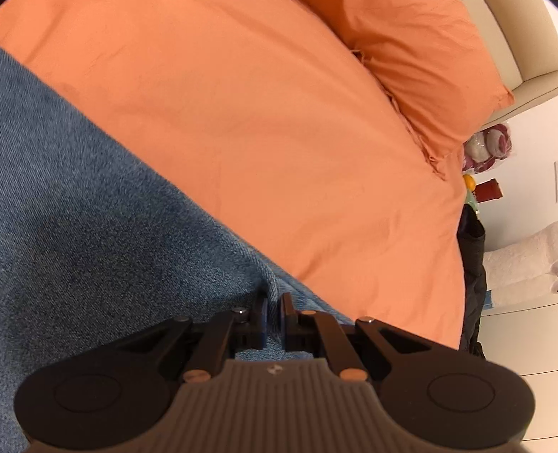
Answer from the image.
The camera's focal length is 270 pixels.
Seen from the camera, which is farther off, the spot at pixel (120, 253) or the spot at pixel (418, 70)?
[A] the spot at pixel (418, 70) [B] the spot at pixel (120, 253)
A
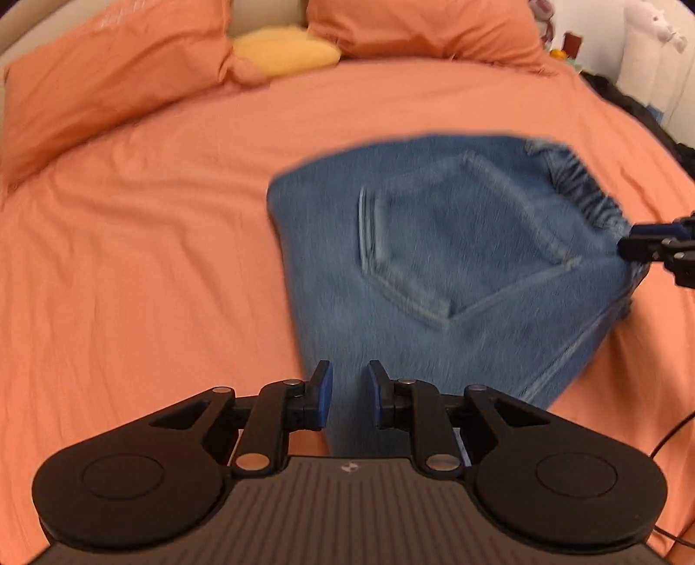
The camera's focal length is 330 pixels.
Seen from the camera, which is farther off, the spot at pixel (309, 403) or the spot at pixel (407, 464)?
[A] the spot at pixel (309, 403) [B] the spot at pixel (407, 464)
A
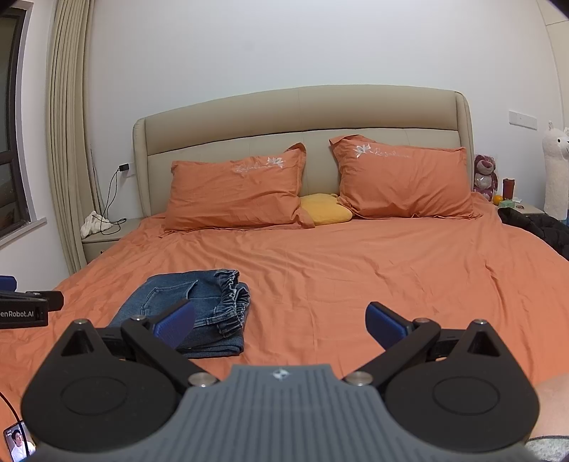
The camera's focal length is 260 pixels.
Seen from the camera, which is farther off, the spot at pixel (287, 200) or the spot at pixel (184, 145)?
[A] the spot at pixel (184, 145) [B] the spot at pixel (287, 200)
A
